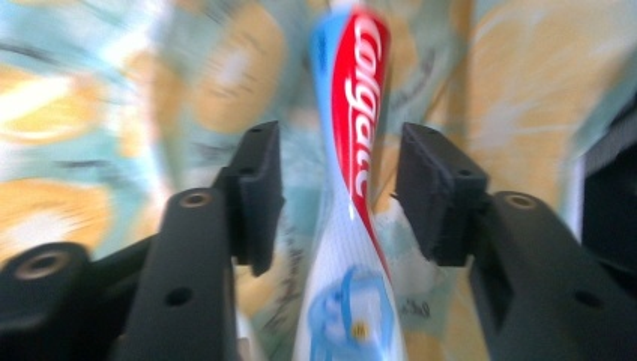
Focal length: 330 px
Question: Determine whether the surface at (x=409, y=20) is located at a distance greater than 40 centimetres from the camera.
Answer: No

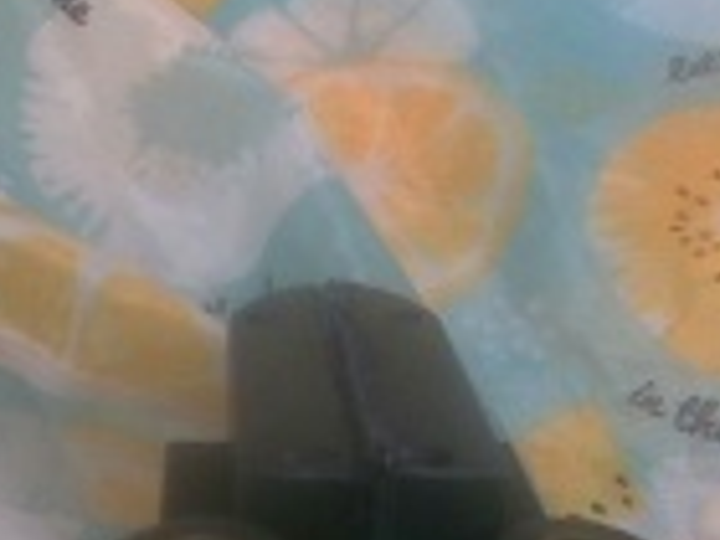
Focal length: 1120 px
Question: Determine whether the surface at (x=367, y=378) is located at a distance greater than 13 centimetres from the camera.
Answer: No

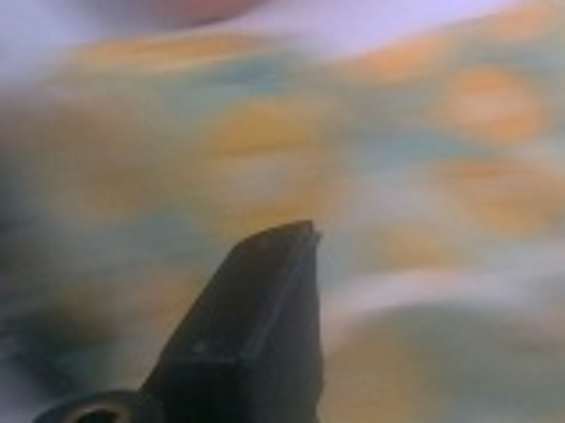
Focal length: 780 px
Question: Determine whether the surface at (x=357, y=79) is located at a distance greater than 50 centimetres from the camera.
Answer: No

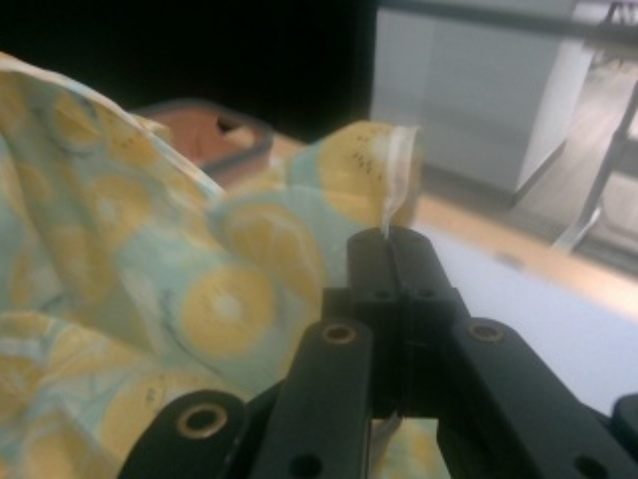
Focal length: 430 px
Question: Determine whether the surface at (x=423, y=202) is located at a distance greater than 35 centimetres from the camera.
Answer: Yes

